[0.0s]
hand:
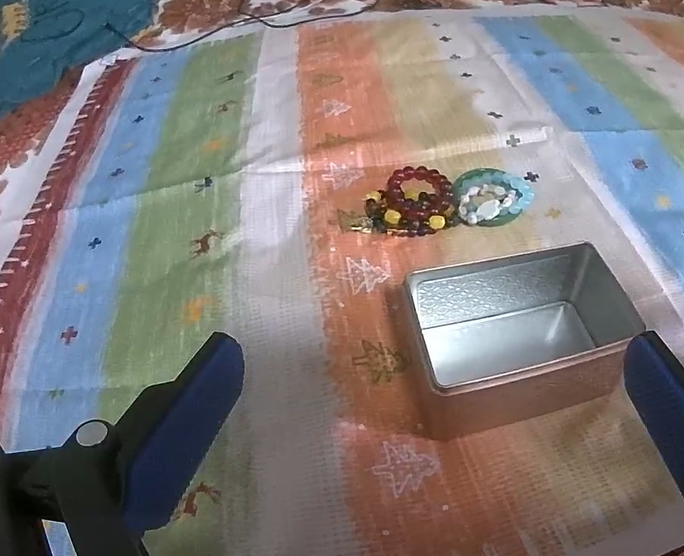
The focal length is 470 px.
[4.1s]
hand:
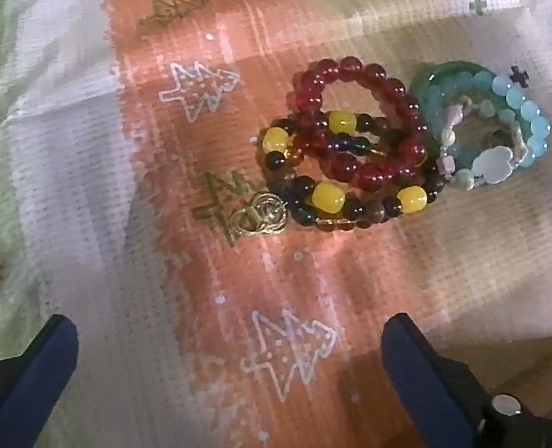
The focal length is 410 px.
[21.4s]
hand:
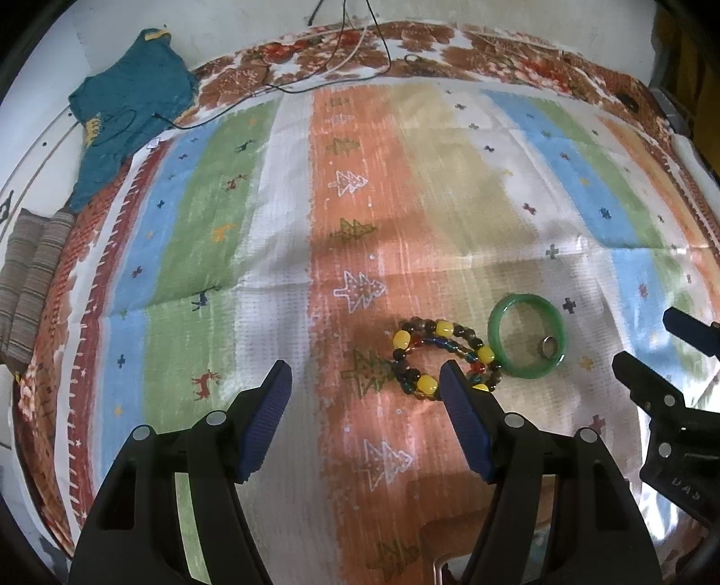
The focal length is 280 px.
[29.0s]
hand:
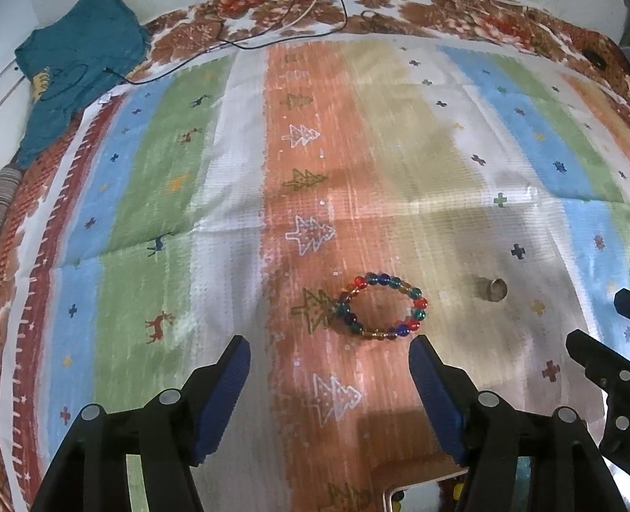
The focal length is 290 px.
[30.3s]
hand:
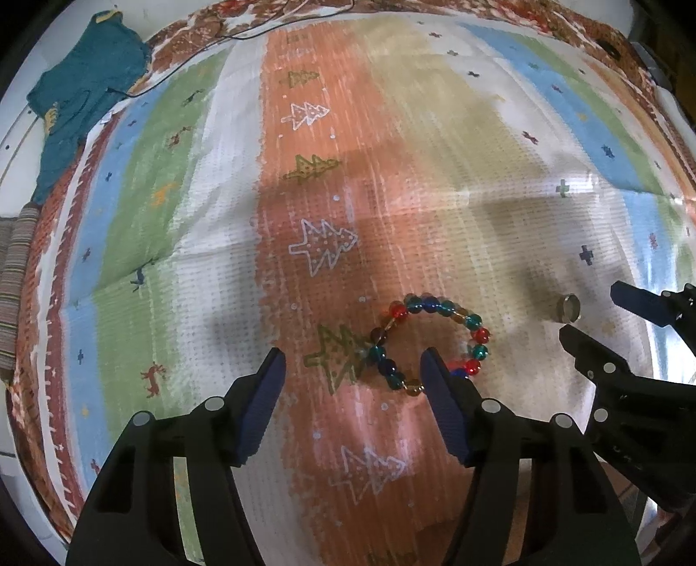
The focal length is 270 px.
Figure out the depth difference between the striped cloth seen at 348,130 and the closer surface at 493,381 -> Around 54 millimetres
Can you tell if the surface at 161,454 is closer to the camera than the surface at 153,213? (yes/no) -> Yes
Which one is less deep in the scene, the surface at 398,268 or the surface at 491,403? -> The surface at 491,403
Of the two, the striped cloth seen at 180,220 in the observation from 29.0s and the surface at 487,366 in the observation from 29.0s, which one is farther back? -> The striped cloth seen at 180,220 in the observation from 29.0s
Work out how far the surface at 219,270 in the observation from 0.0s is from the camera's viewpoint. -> Around 405 millimetres
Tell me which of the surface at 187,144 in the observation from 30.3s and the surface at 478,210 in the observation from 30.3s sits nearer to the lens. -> The surface at 478,210 in the observation from 30.3s
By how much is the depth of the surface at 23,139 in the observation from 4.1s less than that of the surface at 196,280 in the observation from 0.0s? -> 216 millimetres
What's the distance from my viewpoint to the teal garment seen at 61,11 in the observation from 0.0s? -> Around 723 millimetres
